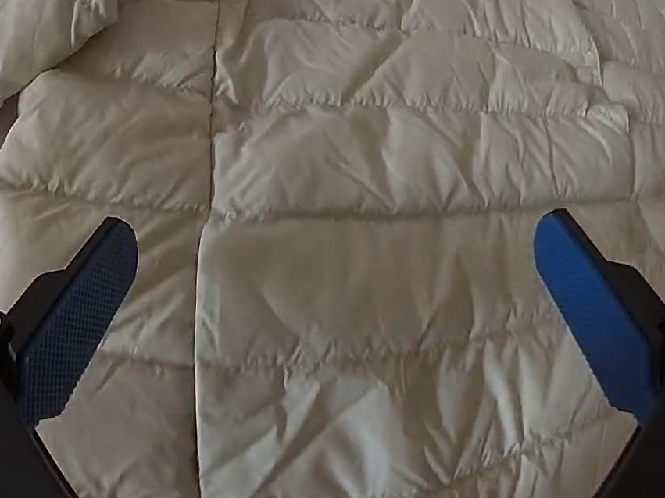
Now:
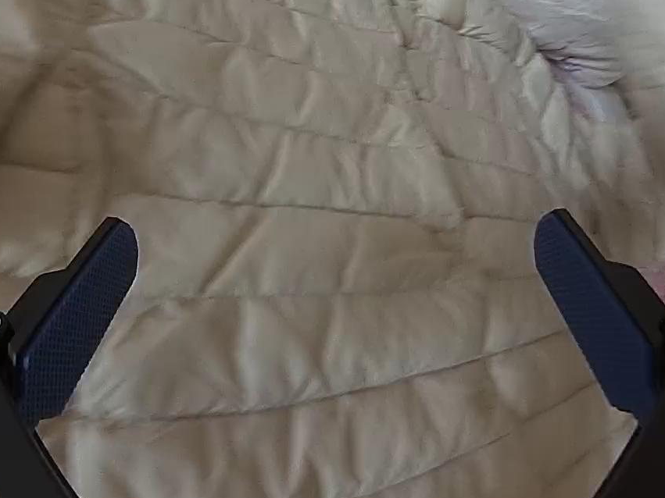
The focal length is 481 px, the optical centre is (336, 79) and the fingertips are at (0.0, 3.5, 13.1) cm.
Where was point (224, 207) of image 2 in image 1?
[365, 29]
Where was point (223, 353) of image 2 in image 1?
[368, 152]
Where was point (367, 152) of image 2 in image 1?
out of view
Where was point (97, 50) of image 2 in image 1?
out of view
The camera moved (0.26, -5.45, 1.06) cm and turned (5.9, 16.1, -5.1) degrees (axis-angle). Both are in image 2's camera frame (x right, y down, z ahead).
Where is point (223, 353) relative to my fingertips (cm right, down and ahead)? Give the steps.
Match in image 1: (368, 152)
Lens distortion: too large to triangulate
Estimated depth ~ 14.3 cm
Right of the camera ~ -3.9 cm
Down from the camera ~ 9.4 cm
From the fingertips = (right, down, depth) - fingertips = (-3.9, 9.4, 14.3) - (0.0, 3.5, 13.1) = (-3.9, 5.9, 1.2) cm
Between the fingers? no
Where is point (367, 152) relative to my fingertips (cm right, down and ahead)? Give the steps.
Match in image 1: out of view, so can't triangulate
Estimated depth ~ 25.3 cm
Right of the camera = (x - centre x) * depth / focal length = (367 - 336) * 25.3 / 481 = 1.6 cm
Down from the camera = (y - centre y) * depth / focal length = (152 - 79) * 25.3 / 481 = 3.8 cm
From the fingertips = (right, down, depth) - fingertips = (1.6, 3.8, 25.3) - (0.0, 3.5, 13.1) = (1.6, 0.3, 12.2) cm
Between the fingers? no
